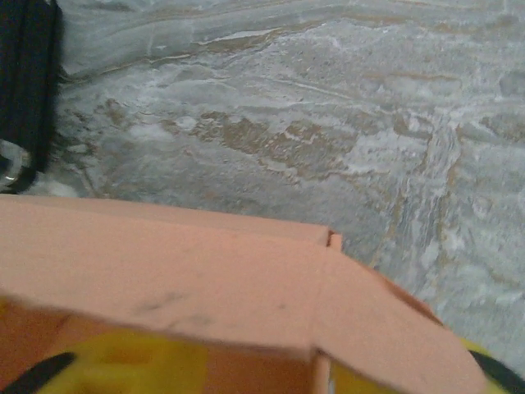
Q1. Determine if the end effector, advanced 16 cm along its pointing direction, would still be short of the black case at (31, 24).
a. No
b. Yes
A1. b. Yes

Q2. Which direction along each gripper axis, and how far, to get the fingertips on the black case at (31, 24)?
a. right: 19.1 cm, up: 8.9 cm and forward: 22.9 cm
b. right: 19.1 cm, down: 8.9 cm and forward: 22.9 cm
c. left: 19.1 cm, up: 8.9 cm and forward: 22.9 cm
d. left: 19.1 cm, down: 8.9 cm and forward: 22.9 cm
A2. c. left: 19.1 cm, up: 8.9 cm and forward: 22.9 cm

